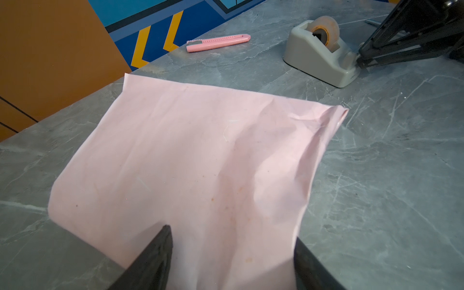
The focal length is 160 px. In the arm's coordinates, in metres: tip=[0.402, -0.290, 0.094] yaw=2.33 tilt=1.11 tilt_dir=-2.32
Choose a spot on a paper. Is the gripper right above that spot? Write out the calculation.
Paper: at (196, 155)
Going straight down, the gripper lands at: (224, 236)
Offset right in the image ≈ -0.021 m
Offset up in the image ≈ 0.050 m
Image right, in the arm's axes = (cos(yaw), sin(yaw)) = (cos(2.33), sin(2.33)) = (-0.688, 0.725)
Image up, in the arm's axes = (-sin(yaw), cos(yaw)) = (-0.725, -0.688)
Move = offset right × image right + offset up × image up = -0.021 × (-0.688, 0.725) + 0.050 × (-0.725, -0.688) = (-0.022, -0.050) m
Target = tip + move = (0.402, -0.290) + (-0.022, -0.050) = (0.380, -0.340) m
Distance to move = √((-0.022)² + (-0.050)²) = 0.055 m
Lined up (within 0.02 m)? 0.055 ≥ 0.02, so no
